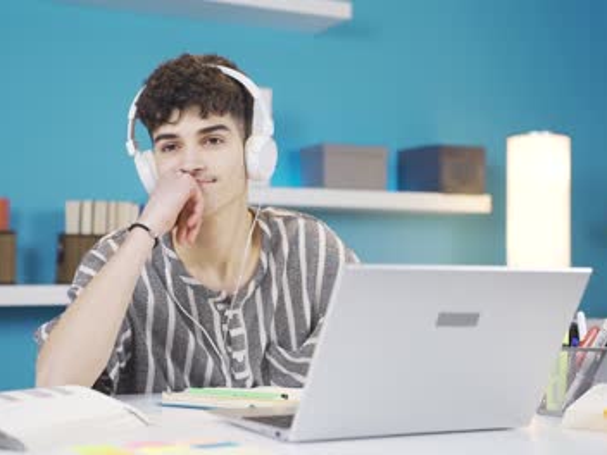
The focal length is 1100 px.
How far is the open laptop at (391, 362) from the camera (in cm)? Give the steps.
Endpoints: (233, 421), (592, 270)
Physical span ≈ 38.1 cm
Apparent span = √((592 - 233)² + (421 - 270)²) = 389 px
Depth = focal length · physical span / apparent span = 1100 · 38.1 / 389 = 107.7 cm
